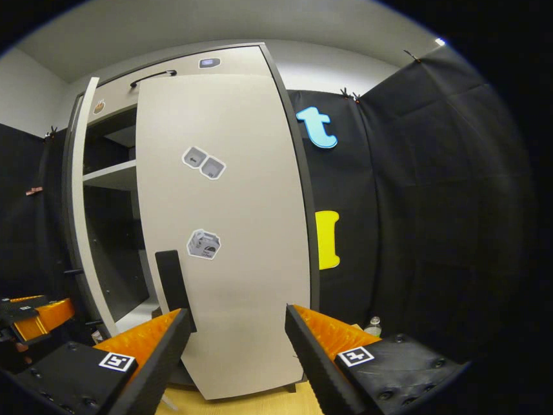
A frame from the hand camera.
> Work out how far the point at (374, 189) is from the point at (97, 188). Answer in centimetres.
Roughly 125.3cm
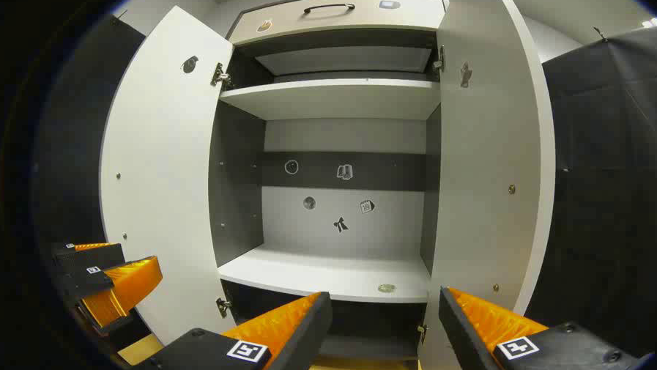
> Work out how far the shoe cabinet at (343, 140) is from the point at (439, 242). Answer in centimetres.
Roughly 46.7cm
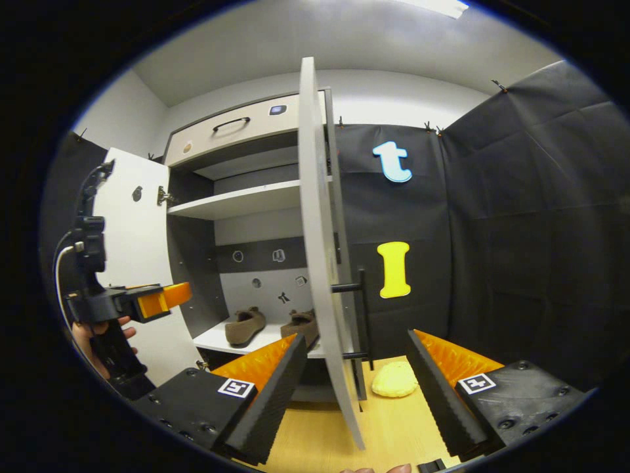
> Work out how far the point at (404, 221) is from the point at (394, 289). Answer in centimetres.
Roughly 41.9cm
